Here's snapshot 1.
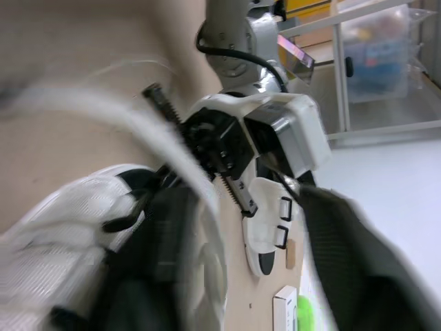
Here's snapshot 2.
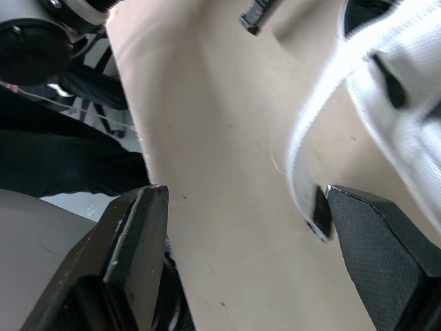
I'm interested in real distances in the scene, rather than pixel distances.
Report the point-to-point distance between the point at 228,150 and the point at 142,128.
11.7 cm

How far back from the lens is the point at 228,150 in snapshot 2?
20.6 cm

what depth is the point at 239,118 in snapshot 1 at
18.2 cm

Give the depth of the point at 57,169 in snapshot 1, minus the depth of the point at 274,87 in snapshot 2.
-3.2 cm

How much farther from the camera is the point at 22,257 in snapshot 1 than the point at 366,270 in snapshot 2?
4.5 cm

